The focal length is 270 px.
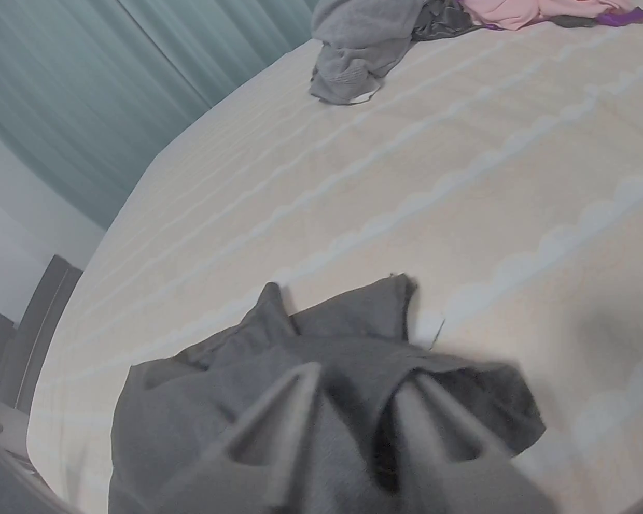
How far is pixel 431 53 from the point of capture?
28.0 cm

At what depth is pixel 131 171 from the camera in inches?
66.67

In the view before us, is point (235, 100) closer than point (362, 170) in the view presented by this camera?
No

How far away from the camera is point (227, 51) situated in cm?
116.8

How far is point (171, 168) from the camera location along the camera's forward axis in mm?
756

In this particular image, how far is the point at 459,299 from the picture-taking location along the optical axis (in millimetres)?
126

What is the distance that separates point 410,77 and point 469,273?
0.874ft

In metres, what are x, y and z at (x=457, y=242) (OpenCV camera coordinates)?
(0.077, -0.007, 0.141)

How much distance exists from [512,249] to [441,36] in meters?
0.372

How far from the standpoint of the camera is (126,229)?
667 millimetres

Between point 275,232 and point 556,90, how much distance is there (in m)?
0.274

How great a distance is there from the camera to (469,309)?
4.74 inches

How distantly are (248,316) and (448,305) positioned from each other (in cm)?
12.9

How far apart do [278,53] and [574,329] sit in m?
1.623

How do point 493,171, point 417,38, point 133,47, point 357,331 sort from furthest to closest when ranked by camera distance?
point 133,47 → point 417,38 → point 493,171 → point 357,331

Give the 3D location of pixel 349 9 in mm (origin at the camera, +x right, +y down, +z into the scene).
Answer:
(32, -347, 284)

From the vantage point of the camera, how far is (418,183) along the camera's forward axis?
0.179 metres

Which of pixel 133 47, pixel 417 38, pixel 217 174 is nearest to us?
pixel 417 38

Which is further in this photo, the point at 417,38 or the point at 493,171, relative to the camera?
the point at 417,38

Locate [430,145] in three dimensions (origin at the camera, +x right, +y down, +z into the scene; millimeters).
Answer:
(87, -88, 192)

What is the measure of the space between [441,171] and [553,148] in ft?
0.260

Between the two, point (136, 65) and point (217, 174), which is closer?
point (217, 174)

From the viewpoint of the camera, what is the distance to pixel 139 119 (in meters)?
1.405
